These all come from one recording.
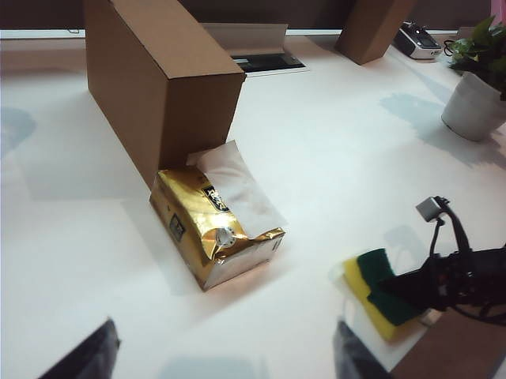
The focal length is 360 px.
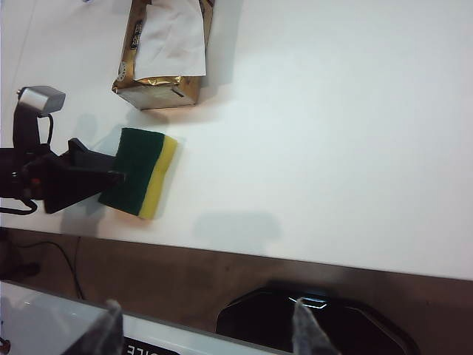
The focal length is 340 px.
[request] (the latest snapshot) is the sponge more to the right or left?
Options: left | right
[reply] left
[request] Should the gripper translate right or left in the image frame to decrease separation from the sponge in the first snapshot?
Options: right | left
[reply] right
